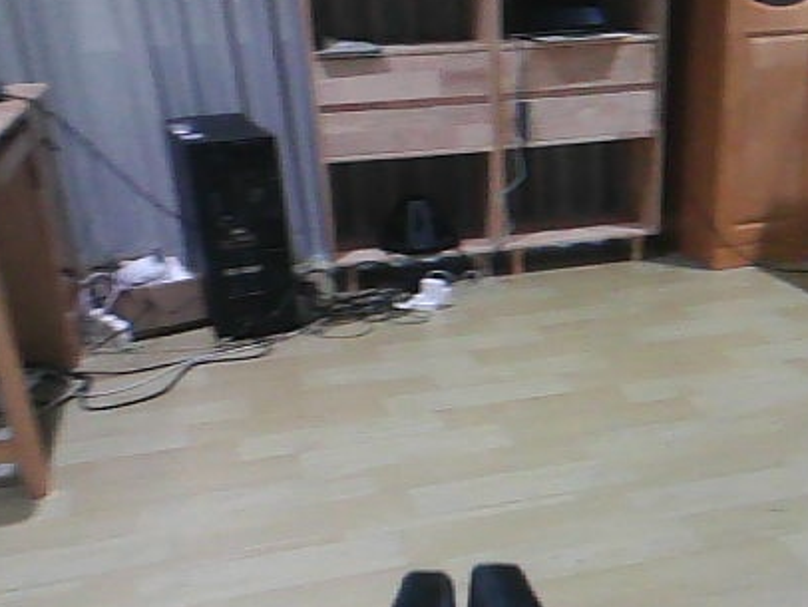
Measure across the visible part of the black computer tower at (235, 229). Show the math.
Physical size: about 66.9 cm
Endpoints: (218, 116), (251, 336)
Size in pixels = sqrt((251 - 218)^2 + (336 - 116)^2) = 222 px
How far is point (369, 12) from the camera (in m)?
3.318
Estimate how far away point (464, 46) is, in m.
3.077
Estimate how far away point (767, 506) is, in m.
1.955
